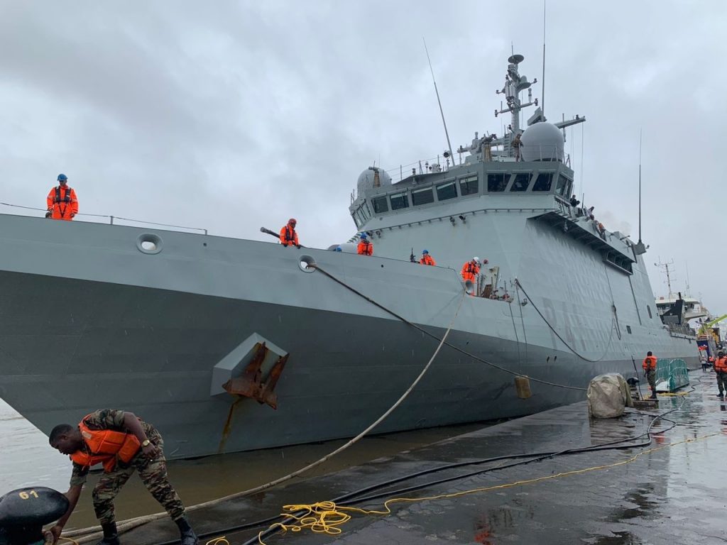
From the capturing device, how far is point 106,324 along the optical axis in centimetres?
605

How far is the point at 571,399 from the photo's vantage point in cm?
1354

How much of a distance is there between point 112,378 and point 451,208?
28.8ft

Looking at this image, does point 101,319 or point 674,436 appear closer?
point 101,319

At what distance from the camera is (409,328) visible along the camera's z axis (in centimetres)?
832

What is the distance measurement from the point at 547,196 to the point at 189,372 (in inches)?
372

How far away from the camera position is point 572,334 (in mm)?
12836

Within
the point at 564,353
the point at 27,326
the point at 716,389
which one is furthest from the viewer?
the point at 716,389

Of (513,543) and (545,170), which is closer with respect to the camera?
(513,543)

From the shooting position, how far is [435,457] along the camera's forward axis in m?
6.42

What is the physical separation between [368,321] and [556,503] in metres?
3.97

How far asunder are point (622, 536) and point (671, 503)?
1.16 meters

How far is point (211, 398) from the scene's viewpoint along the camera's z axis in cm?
684

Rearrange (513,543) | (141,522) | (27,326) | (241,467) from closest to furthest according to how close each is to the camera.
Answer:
(513,543) → (141,522) → (27,326) → (241,467)

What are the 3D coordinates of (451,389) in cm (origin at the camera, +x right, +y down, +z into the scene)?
(169, 226, 970)

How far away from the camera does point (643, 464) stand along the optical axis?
228 inches

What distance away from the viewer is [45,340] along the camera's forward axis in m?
5.90

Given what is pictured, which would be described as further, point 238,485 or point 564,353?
point 564,353

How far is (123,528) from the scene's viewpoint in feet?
13.3

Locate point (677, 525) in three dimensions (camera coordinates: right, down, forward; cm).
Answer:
(235, 189, 377)

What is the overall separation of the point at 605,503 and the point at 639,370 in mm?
16157

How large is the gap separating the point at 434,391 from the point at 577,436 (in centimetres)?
262

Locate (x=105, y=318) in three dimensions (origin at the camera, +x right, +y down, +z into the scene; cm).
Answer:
(-308, 55, 602)
